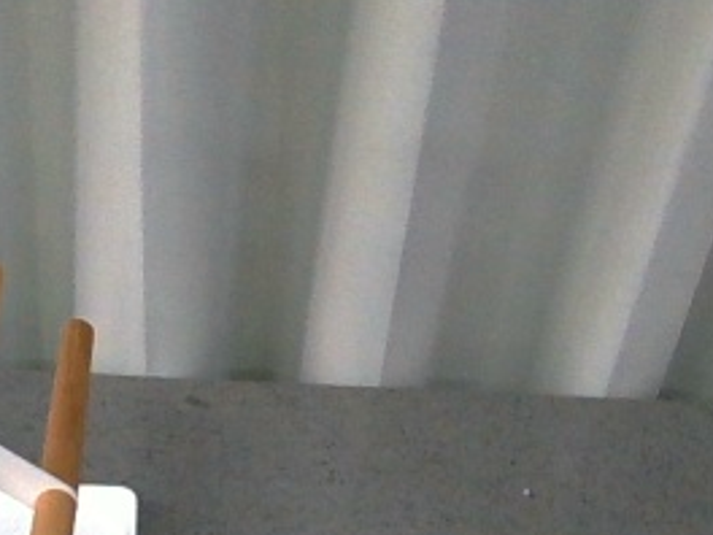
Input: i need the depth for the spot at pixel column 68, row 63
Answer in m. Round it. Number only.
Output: 0.59
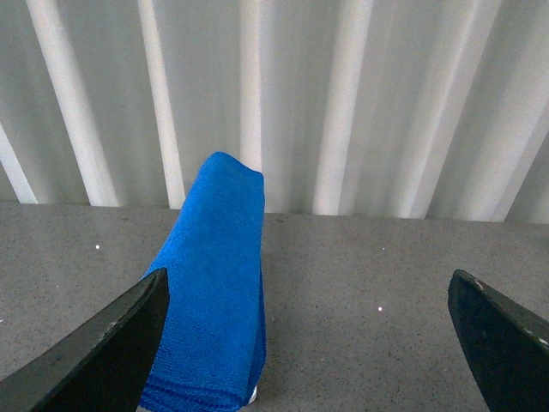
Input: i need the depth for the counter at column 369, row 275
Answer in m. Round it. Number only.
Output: 0.53
